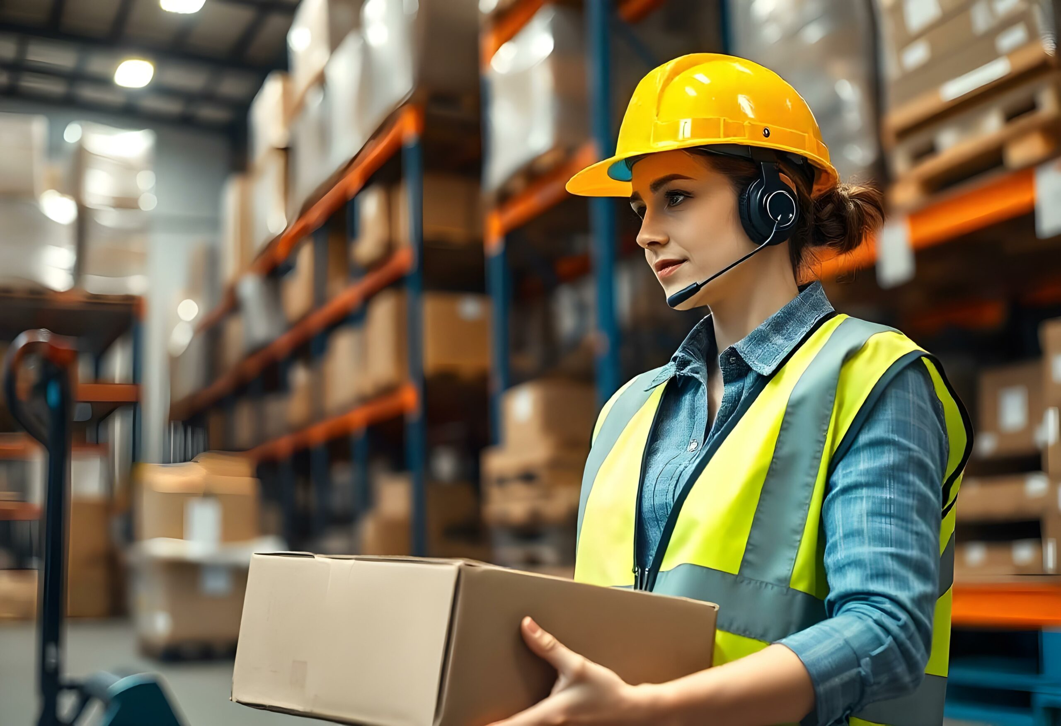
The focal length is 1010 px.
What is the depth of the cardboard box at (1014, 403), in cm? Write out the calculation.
Edges: (1010, 365), (1010, 455)
Physical size ~ 26.6 cm
Size in the image = 455 - 365 = 90 px
Distance from the camera = focal length * physical size / size in the image = 1010 * 26.6 / 90 = 298.5 cm
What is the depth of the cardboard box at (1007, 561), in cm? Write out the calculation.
Edges: (954, 577), (1060, 573)
Physical size ~ 30.2 cm
Size in the image = sqrt((1060 - 954)**2 + (577 - 573)**2) = 106 px
Distance from the camera = focal length * physical size / size in the image = 1010 * 30.2 / 106 = 287.8 cm
